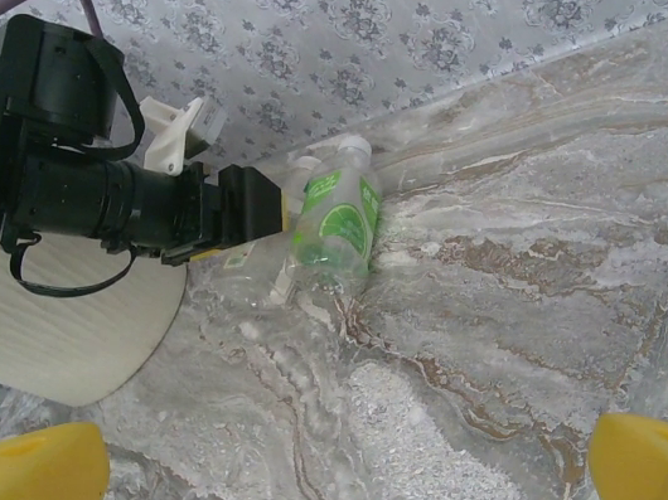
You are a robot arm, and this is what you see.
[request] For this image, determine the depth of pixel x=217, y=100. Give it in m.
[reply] The depth is 0.62 meters.
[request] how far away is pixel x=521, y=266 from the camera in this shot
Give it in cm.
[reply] I'd estimate 34 centimeters.
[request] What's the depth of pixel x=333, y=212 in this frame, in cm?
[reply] It's 39 centimeters away.
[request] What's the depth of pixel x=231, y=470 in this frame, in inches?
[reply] Approximately 15 inches.
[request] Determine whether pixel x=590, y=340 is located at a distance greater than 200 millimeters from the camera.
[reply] Yes
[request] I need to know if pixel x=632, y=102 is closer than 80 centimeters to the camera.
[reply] Yes
